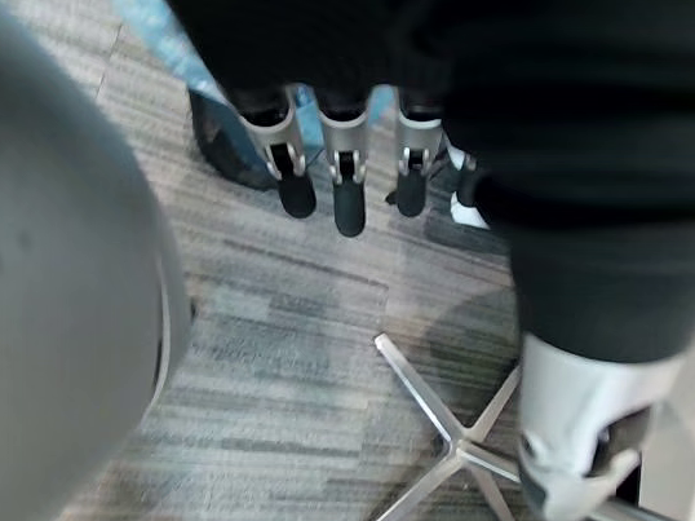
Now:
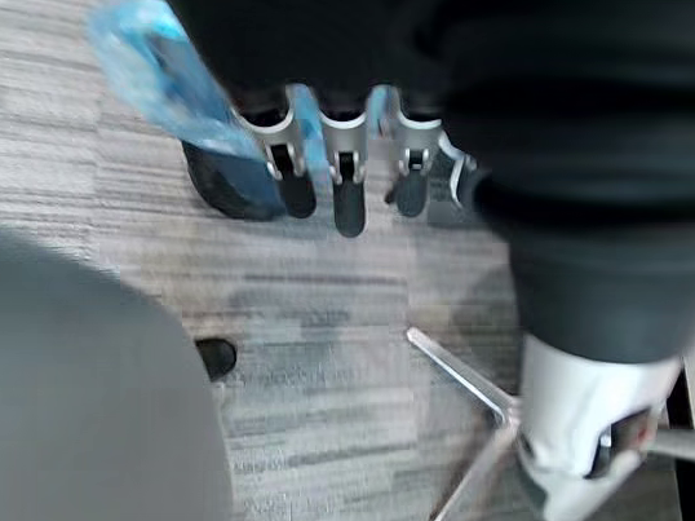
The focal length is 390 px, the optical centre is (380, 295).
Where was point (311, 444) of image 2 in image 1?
[250, 429]
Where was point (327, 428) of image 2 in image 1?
[270, 416]
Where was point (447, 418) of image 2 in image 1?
[396, 435]
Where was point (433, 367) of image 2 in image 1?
[394, 380]
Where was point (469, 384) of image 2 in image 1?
[425, 405]
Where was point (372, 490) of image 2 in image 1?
[301, 491]
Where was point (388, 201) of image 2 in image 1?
[389, 201]
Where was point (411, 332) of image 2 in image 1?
[380, 339]
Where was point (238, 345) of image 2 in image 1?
[199, 310]
